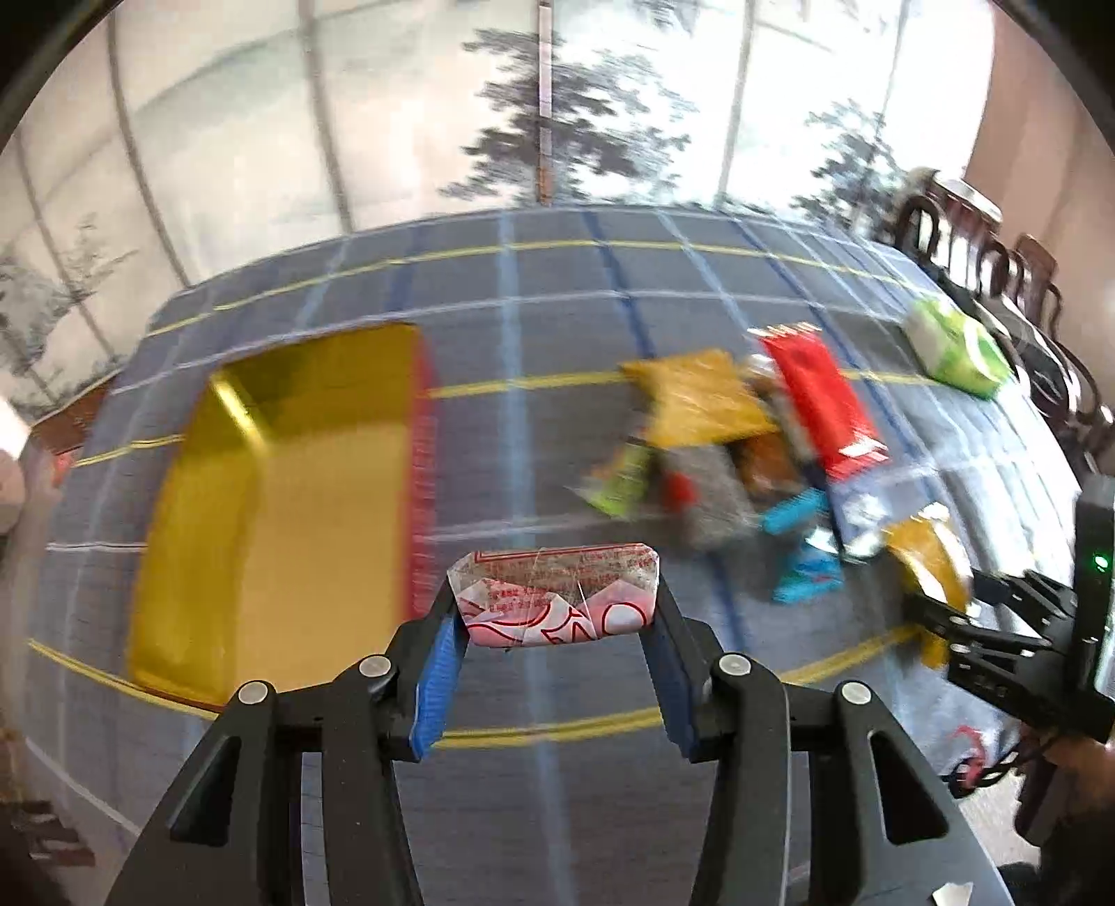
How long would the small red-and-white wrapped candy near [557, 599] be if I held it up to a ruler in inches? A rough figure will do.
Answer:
2
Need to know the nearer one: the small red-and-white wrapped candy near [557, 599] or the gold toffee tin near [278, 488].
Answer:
small red-and-white wrapped candy
